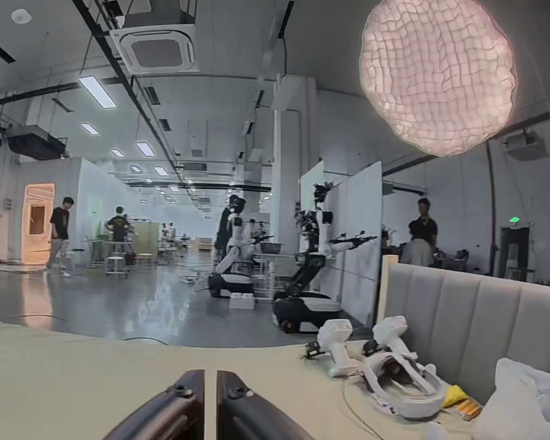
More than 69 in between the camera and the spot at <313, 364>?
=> No.
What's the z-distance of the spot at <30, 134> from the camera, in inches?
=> Approx. 167.8 in.
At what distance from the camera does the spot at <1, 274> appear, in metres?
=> Approx. 3.287 m.
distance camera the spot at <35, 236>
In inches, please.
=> Approx. 201.2 in.
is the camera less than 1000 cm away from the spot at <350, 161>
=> Yes.
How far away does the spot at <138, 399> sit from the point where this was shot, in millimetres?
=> Approx. 513 mm.
